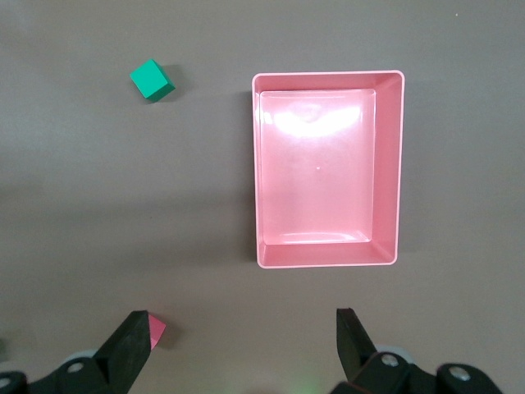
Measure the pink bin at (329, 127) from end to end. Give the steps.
Actual size ≈ 32.6 cm
Endpoints: (328, 73), (332, 265)
Size in pixels = √((332 - 328)² + (265 - 73)²) = 192 px
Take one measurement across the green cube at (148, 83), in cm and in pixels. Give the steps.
Actual size ≈ 5.4 cm
Endpoints: (139, 90), (164, 72)
Size in pixels = √((164 - 139)² + (90 - 72)²) = 31 px
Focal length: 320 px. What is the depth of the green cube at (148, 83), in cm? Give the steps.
Distance from the camera = focal length × actual size / size in pixels = 320 × 5.4 / 31 = 55.7 cm
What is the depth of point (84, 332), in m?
0.679
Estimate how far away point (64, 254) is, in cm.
64.8
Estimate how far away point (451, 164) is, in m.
0.616
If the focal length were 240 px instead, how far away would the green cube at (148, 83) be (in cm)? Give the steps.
Distance from the camera = focal length × actual size / size in pixels = 240 × 5.4 / 31 = 41.8 cm
